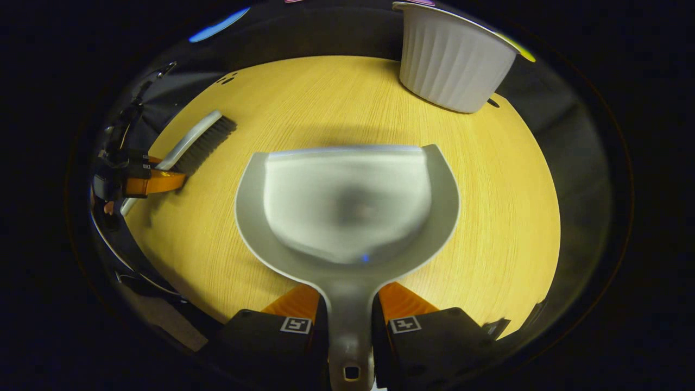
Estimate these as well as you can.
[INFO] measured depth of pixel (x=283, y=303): 8.7cm
